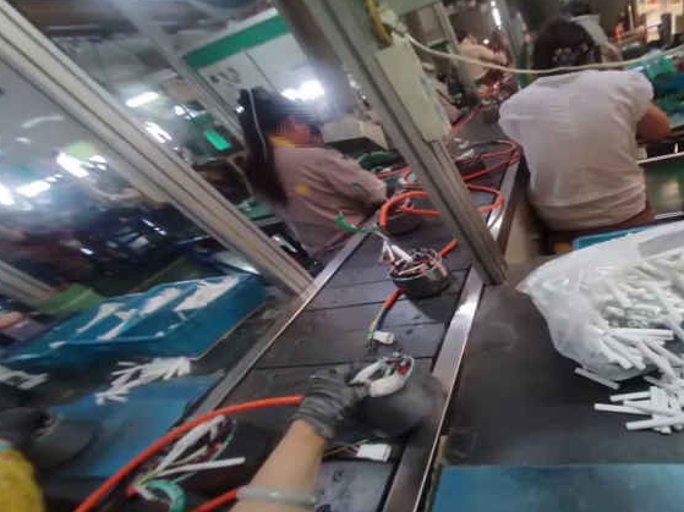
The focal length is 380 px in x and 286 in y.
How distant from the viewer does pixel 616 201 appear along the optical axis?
0.994 meters

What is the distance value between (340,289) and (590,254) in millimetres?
759

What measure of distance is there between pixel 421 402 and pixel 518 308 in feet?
0.875

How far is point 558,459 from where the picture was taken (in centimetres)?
33.2

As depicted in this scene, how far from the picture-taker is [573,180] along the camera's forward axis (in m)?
0.977

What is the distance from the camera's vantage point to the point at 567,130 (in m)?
0.947

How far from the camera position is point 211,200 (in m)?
0.989

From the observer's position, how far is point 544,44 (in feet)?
3.300

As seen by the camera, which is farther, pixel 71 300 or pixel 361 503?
pixel 71 300

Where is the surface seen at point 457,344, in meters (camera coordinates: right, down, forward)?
(0.179, 0.190, 0.593)

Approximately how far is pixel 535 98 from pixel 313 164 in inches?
29.85

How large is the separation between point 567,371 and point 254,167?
147.4cm

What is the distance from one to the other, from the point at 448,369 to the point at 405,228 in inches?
30.27

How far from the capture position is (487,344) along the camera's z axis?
1.827 feet

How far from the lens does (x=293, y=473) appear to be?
387 millimetres

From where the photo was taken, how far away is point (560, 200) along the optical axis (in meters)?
1.043

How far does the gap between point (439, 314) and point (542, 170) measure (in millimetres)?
713

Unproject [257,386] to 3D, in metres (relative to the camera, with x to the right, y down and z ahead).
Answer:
(-0.149, 0.333, 0.818)

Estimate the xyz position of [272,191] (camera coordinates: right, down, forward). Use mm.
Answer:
(-215, -307, 1660)
